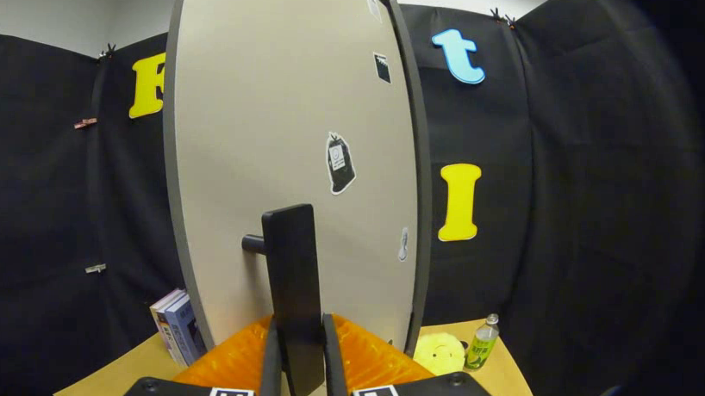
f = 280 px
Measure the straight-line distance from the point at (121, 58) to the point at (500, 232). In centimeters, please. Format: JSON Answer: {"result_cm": 166.6}
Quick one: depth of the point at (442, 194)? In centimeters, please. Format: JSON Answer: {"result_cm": 90.7}
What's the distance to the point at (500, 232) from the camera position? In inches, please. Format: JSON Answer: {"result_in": 36.1}
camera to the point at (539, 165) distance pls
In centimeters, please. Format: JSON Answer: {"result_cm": 84.8}
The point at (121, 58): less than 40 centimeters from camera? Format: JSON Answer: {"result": false}
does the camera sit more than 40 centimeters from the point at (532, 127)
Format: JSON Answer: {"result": true}
